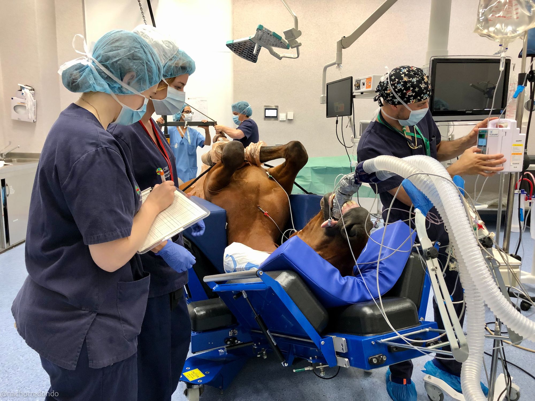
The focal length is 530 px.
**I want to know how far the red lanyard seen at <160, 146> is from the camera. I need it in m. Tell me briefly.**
Around 2.00 m.

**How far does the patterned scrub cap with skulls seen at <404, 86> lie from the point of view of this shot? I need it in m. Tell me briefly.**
Roughly 2.39 m from the viewpoint.

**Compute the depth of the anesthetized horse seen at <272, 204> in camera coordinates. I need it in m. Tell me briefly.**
Its depth is about 3.15 m.

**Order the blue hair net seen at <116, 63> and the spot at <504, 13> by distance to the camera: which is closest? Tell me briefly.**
That's the blue hair net seen at <116, 63>.

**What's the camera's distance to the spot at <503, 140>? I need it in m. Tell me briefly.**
About 2.05 m from the camera.

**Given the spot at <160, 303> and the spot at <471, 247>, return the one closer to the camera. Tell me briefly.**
Closer: the spot at <471, 247>

